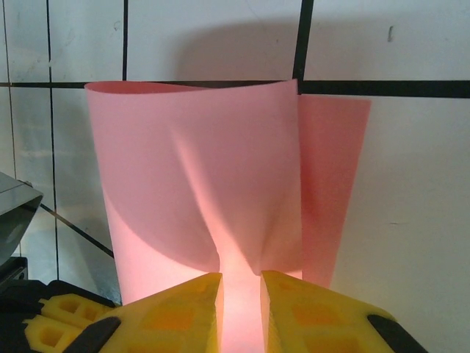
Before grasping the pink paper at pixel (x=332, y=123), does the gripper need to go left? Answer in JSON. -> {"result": false}
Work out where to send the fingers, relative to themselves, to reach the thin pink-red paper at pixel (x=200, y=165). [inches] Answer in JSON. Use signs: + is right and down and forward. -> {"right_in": -0.5, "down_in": -1.3, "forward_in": 0.9}
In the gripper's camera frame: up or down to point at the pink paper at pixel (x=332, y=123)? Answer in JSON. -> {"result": "up"}
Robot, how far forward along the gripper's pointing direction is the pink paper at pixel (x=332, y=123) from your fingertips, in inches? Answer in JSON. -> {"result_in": 0.6}
